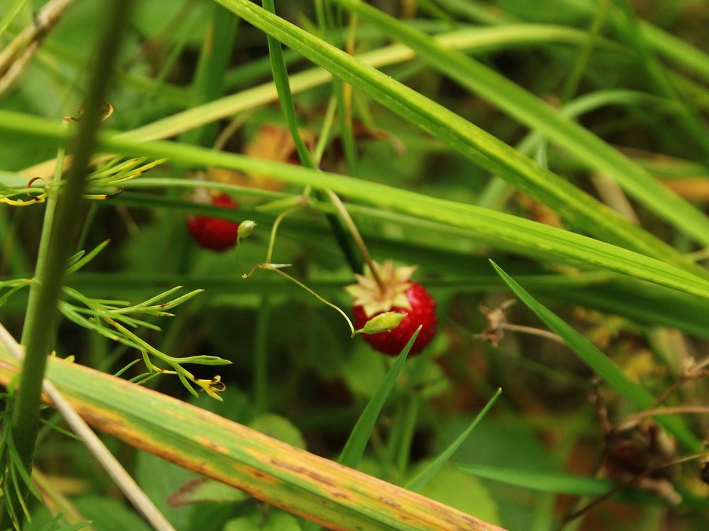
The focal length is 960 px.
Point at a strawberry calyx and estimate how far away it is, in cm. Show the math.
Location: (382, 288)
Endpoints: (352, 299), (416, 267)
Size in the image = √((416 - 352)² + (299 - 267)²) = 72 px
Real size ≈ 1.0 cm
Distance from the camera = focal length · real size / size in the image = 960 · 1.0 / 72 = 13.3 cm
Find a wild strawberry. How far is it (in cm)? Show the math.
Location: (397, 303)
Endpoints: (366, 269), (424, 347)
Size in the image = √((424 - 366)² + (347 - 269)²) = 97 px
Real size ≈ 1.4 cm
Distance from the camera = focal length · real size / size in the image = 960 · 1.4 / 97 = 13.9 cm
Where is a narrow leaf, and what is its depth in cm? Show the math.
Location: (600, 362)
Endpoints: (491, 264), (696, 448)
Size in the image = √((696 - 491)² + (448 - 264)²) = 275 px
Real size ≈ 4.0 cm
Distance from the camera = focal length · real size / size in the image = 960 · 4.0 / 275 = 14.0 cm
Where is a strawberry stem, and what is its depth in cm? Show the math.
Location: (357, 239)
Endpoints: (329, 190), (384, 290)
Size in the image = √((384 - 329)² + (290 - 190)²) = 114 px
Real size ≈ 1.6 cm
Distance from the camera = focal length · real size / size in the image = 960 · 1.6 / 114 = 13.5 cm
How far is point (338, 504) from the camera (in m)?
0.112
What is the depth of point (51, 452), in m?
0.186
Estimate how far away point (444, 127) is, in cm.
12.9
